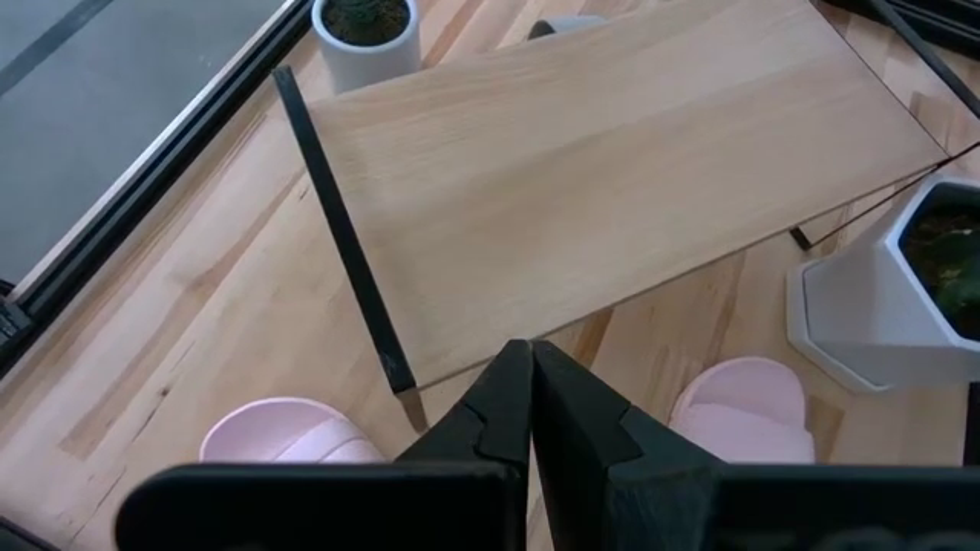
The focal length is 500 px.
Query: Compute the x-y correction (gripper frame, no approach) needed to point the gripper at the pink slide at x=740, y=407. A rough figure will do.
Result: right by 19 cm, then down by 17 cm
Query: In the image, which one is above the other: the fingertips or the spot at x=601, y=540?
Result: the fingertips
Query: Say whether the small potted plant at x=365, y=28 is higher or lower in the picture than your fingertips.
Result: higher
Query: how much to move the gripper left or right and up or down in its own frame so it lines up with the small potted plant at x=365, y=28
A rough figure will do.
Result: left by 12 cm, then up by 12 cm
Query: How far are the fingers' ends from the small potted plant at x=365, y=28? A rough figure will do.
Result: around 42 cm
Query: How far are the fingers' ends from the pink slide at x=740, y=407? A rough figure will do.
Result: around 35 cm
